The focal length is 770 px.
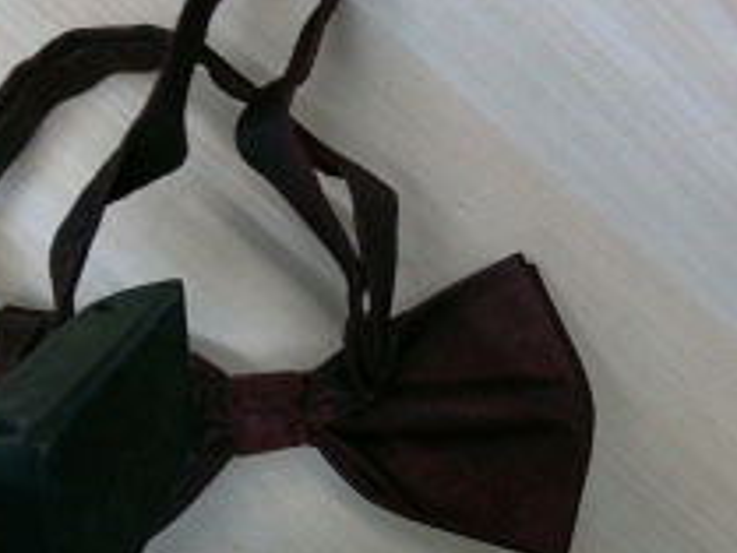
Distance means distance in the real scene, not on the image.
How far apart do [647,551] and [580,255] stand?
2.59 inches

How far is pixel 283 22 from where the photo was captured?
0.538 feet

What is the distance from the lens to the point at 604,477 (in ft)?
0.532

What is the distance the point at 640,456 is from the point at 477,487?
3.6cm

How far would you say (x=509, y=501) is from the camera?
0.515 feet

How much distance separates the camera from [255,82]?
0.164 metres

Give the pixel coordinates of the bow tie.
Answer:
(446, 410)

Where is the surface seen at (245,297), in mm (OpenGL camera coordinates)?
(-26, -4, -165)

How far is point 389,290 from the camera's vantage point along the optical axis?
156mm

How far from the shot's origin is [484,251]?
163mm

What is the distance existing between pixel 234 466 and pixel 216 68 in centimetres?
8.4

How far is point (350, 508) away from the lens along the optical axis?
0.164m

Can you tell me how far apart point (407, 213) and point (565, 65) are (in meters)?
0.046

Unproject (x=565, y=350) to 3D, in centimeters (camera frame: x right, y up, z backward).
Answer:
(4.1, -1.5, -15.8)

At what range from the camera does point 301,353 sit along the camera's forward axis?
16.4 centimetres
